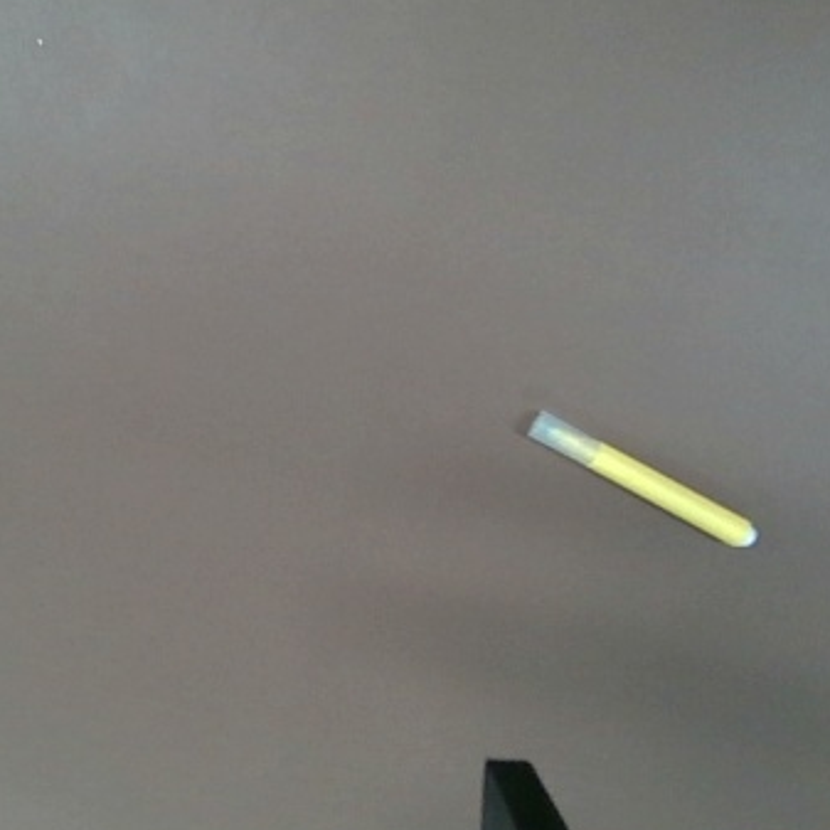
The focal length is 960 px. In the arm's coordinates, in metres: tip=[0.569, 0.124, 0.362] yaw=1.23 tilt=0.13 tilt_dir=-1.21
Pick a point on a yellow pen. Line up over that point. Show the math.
Yellow pen: pixel (671, 496)
Where the gripper would land: (316, 407)
Offset right in the image: about 0.190 m
Offset up in the image: about -0.046 m
Image right, in the arm's axes = (cos(yaw), sin(yaw)) = (cos(1.23), sin(1.23)) = (0.334, 0.942)
Image up, in the arm's axes = (-sin(yaw), cos(yaw)) = (-0.942, 0.334)
Move = offset right * image right + offset up * image up = 0.190 * (0.334, 0.942) + (-0.046) * (-0.942, 0.334) = (0.107, 0.164) m
Target = tip + move = (0.569, 0.124) + (0.107, 0.164) = (0.676, 0.288) m
Length of the move = sqrt(0.107^2 + 0.164^2) = 0.196 m
Lined up to begin with (within 0.02 m)? 0.196 >= 0.02, so no
